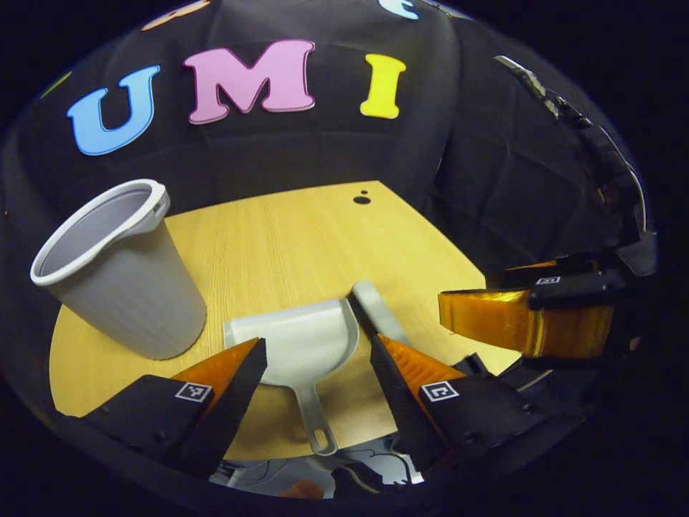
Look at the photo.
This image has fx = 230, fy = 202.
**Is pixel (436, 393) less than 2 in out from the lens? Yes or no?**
no

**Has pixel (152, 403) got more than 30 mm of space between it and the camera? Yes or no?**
yes

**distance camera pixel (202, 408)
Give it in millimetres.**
53 mm

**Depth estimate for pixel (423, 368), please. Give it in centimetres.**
10.1 cm

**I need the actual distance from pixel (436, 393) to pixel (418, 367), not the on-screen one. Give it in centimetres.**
3.2 cm

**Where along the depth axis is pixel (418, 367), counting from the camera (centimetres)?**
10.3 cm

